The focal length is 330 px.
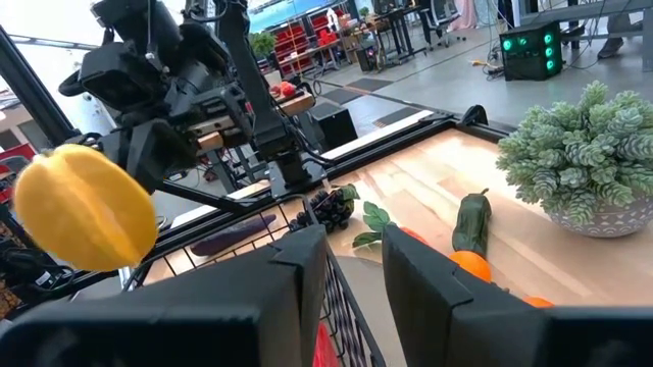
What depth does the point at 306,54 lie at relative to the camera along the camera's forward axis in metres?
4.92

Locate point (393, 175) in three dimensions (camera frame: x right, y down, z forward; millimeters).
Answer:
(133, -13, 650)

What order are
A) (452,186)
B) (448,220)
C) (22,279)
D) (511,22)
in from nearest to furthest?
(448,220), (452,186), (22,279), (511,22)

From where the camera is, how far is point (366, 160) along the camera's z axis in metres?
0.74

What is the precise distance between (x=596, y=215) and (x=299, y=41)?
504.1 cm

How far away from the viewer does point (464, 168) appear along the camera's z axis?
22.69 inches

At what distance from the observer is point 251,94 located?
62.9 cm

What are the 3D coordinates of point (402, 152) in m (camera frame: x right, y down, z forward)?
(0.171, -0.067, 0.733)

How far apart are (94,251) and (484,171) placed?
53.4cm

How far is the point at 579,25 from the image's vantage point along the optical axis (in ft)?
10.51

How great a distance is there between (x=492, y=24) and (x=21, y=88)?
5.66 metres

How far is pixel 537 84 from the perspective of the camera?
3033 millimetres

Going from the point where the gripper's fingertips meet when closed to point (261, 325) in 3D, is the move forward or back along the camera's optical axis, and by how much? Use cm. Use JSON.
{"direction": "back", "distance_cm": 7.3}

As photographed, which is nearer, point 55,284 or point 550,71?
point 55,284

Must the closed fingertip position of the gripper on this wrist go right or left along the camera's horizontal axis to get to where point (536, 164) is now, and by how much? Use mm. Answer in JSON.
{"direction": "right", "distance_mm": 204}

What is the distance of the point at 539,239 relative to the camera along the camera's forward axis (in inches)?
14.91

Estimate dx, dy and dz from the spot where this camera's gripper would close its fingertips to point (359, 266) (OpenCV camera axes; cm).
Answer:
(3.6, 9.4, 33.9)

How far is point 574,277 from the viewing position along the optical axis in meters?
0.32

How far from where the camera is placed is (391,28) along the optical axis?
5117 millimetres

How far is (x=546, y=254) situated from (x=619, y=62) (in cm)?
350.2

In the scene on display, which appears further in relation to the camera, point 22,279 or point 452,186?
point 22,279

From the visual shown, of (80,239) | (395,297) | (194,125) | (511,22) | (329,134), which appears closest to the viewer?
(395,297)

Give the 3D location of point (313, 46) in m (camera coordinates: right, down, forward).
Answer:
(-0.162, -2.019, 4.930)

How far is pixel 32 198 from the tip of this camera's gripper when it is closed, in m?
0.21

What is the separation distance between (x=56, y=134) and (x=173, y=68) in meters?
0.40

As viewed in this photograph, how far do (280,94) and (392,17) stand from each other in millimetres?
3793

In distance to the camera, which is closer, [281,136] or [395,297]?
[395,297]
